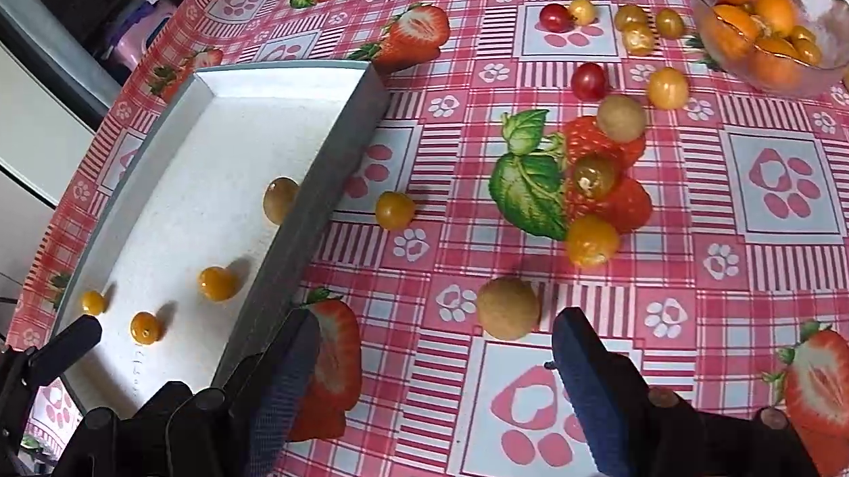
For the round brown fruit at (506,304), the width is 27 mm.
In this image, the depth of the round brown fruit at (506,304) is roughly 164 mm.
